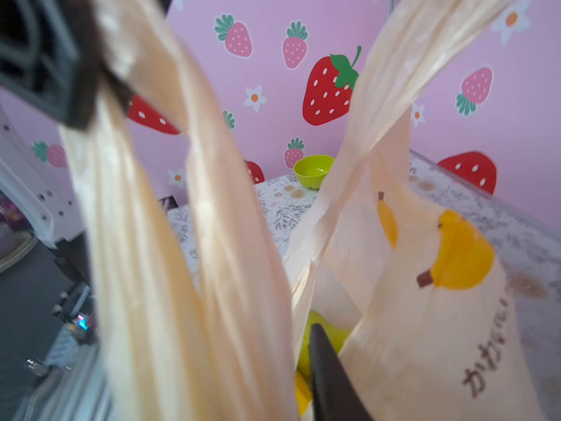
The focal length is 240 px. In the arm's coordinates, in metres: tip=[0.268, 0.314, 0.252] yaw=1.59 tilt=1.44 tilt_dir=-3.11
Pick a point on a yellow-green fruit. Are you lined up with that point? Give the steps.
Yellow-green fruit: at (336, 334)
Where the gripper would land if it went straight down: (284, 339)
Offset right in the picture ≈ 0.033 m
Offset up in the picture ≈ 0.069 m
Picture right, in the arm's axes = (cos(yaw), sin(yaw)) = (cos(1.59), sin(1.59)) = (-0.019, 1.000)
Picture up, in the arm's axes = (-sin(yaw), cos(yaw)) = (-1.000, -0.019)
Move = offset right × picture right + offset up × picture up = 0.033 × (-0.019, 1.000) + 0.069 × (-1.000, -0.019) = (-0.070, 0.032) m
Goal = tip + move = (0.268, 0.314) + (-0.070, 0.032) = (0.198, 0.346) m
Distance to move = √((-0.070)² + 0.032²) = 0.077 m
Lined up (within 0.02 m)? 0.077 ≥ 0.02, so no
